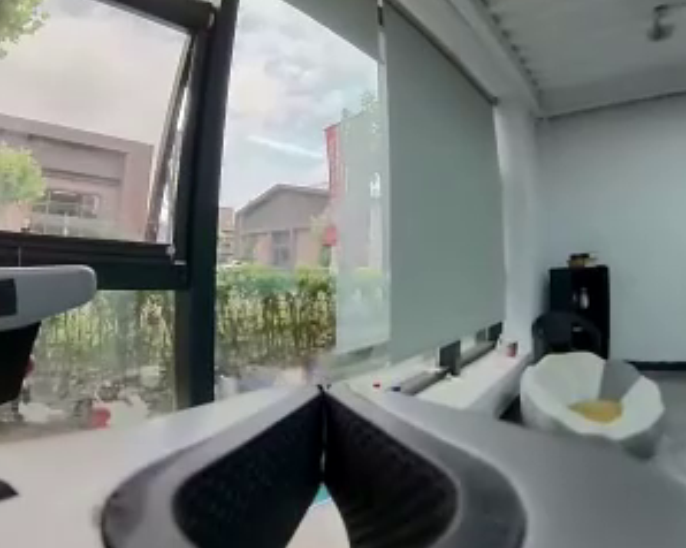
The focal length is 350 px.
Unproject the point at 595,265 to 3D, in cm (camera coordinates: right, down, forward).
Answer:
(233.7, -0.8, 286.7)

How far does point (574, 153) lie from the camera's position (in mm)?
3251

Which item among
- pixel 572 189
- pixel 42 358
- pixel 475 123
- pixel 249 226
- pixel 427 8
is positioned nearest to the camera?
pixel 42 358

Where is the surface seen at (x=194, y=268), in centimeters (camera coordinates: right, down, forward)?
(-41.1, -0.9, 91.8)

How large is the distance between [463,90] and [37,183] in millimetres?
2596

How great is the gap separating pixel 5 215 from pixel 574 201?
4.286 metres

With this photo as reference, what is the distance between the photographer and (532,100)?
117.48 inches

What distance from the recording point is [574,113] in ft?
10.465

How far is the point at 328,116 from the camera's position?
1285mm

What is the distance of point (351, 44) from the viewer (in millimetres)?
1358

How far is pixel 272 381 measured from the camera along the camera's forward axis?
1203 mm

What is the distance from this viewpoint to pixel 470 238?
2250mm

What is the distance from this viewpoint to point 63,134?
27.48 inches

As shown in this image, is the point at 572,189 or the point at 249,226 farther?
the point at 572,189

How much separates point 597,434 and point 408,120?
190.9 centimetres

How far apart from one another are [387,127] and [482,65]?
1.463 metres

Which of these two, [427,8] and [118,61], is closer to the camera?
[118,61]

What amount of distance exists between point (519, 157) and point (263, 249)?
2.660 meters

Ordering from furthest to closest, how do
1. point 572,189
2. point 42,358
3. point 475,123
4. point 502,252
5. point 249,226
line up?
1. point 572,189
2. point 502,252
3. point 475,123
4. point 249,226
5. point 42,358

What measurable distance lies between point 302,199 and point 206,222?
1.322ft

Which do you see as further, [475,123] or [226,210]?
[475,123]

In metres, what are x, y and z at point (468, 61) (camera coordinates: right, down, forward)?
(0.955, -1.543, 2.194)

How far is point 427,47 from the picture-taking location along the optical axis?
6.183 ft
